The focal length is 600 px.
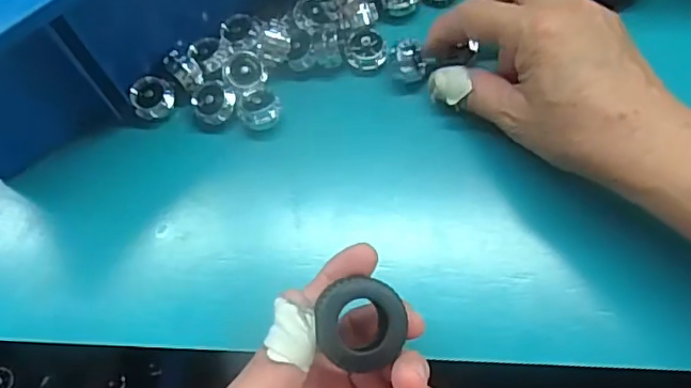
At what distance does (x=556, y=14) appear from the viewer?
284mm

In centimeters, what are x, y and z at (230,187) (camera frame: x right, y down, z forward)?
(-6.5, -0.4, 34.0)

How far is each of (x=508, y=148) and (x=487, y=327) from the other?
0.327ft

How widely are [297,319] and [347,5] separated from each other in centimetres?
20.0

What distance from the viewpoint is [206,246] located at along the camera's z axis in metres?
0.327

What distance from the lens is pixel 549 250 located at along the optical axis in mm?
313

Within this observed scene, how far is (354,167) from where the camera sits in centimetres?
34.2

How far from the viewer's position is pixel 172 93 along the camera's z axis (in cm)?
35.0

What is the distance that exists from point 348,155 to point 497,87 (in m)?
0.089

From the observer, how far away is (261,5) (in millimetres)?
369

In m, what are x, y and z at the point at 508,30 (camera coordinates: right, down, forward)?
(0.080, -0.080, 0.294)

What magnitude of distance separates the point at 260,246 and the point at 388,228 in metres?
0.070

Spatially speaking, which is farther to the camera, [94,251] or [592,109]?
[94,251]

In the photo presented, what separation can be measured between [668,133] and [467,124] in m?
0.108

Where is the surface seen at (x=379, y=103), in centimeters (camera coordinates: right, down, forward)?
(2.0, -5.3, 35.6)

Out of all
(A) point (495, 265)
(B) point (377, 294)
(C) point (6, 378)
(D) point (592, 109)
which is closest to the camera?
(B) point (377, 294)

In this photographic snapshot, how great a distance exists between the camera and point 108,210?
13.40 inches

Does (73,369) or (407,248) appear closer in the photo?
(407,248)

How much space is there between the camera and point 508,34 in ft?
0.967

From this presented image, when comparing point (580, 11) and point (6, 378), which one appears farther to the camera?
point (6, 378)

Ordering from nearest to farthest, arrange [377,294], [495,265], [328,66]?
[377,294] < [495,265] < [328,66]

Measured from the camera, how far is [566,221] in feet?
1.034
